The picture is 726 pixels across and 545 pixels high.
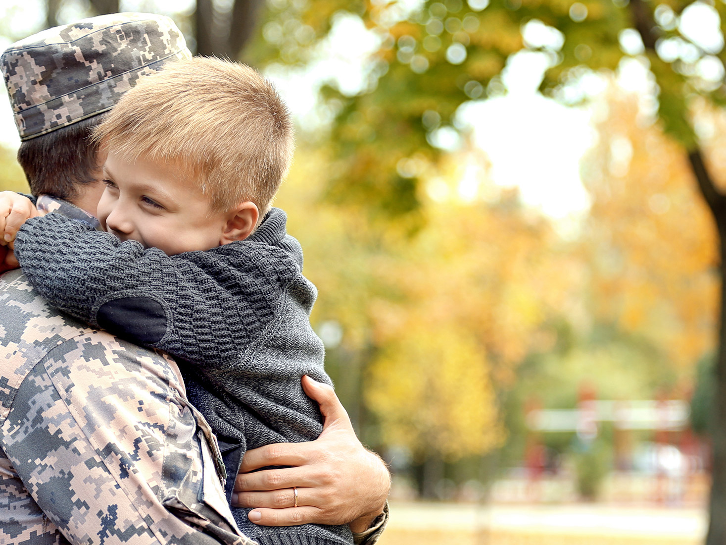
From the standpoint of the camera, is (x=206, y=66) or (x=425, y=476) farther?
(x=425, y=476)

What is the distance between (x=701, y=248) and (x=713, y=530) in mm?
4613

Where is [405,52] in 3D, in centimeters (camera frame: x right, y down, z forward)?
(35, -178, 826)

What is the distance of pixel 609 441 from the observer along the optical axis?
996 inches

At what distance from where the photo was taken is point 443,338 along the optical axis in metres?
19.7

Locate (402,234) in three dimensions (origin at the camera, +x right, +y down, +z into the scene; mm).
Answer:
(416, -406, 10791)

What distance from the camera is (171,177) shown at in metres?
1.46

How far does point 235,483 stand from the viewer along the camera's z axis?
1488 mm

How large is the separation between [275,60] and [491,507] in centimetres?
1381

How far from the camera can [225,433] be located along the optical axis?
1456 mm

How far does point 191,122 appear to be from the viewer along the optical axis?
1431 millimetres

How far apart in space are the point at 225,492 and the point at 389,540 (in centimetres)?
1404

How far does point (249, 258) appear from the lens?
1486mm

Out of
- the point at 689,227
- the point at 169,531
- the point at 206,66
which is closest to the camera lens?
the point at 169,531

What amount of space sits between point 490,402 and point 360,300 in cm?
396

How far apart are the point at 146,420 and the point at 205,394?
0.51ft

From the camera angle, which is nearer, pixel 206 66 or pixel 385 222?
pixel 206 66

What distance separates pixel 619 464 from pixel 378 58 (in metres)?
19.7

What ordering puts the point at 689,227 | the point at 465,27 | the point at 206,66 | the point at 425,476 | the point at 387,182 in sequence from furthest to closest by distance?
1. the point at 425,476
2. the point at 689,227
3. the point at 387,182
4. the point at 465,27
5. the point at 206,66

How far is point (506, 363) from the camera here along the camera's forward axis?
804 inches

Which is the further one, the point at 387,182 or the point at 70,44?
the point at 387,182

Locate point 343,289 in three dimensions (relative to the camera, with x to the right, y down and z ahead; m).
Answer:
(-0.35, 0.30, 18.27)

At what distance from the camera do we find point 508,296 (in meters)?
17.5
